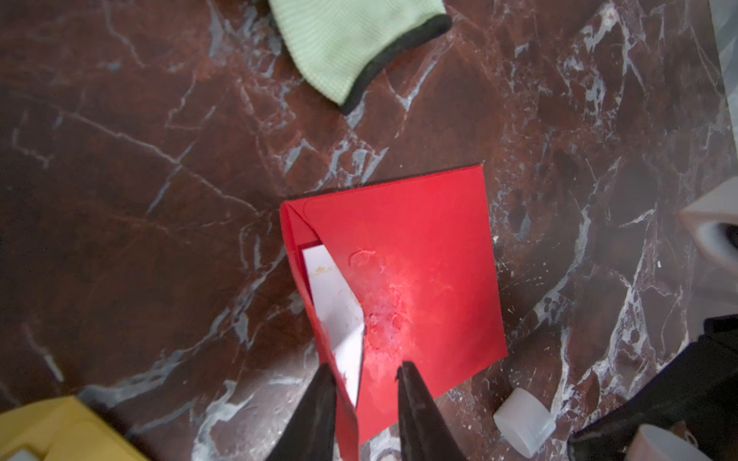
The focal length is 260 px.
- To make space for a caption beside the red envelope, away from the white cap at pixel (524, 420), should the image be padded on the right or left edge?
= left
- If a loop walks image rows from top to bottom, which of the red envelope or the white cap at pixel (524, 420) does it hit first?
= the red envelope
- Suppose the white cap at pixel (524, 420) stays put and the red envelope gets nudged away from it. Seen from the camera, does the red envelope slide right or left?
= left
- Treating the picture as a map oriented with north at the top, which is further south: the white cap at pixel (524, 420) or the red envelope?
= the white cap
